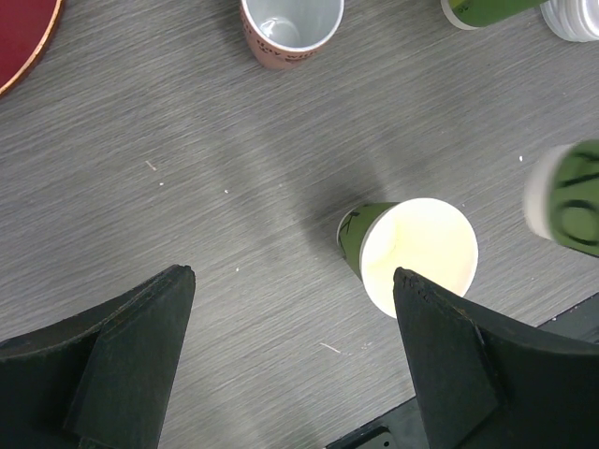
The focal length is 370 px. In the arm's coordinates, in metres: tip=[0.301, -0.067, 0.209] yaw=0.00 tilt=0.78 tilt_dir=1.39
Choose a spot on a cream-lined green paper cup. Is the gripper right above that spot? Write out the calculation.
Cream-lined green paper cup: at (442, 252)
Where the gripper would land: (257, 223)
Offset right in the picture ≈ 0.137 m
Offset up in the picture ≈ -0.016 m
Picture right, in the arm's axes = (cos(yaw), sin(yaw)) = (cos(0.00), sin(0.00)) = (1.000, 0.000)
Picture up, in the arm's axes = (-sin(yaw), cos(yaw)) = (0.000, 1.000)
Move = offset right × picture right + offset up × picture up = 0.137 × (1.000, 0.000) + (-0.016) × (0.000, 1.000) = (0.137, -0.016) m
New position = tip + move = (0.301, -0.067) + (0.137, -0.016) = (0.438, -0.083) m
Length of the move = √(0.137² + (-0.016)²) = 0.138 m
Lined up (within 0.02 m)? 0.138 ≥ 0.02, so no
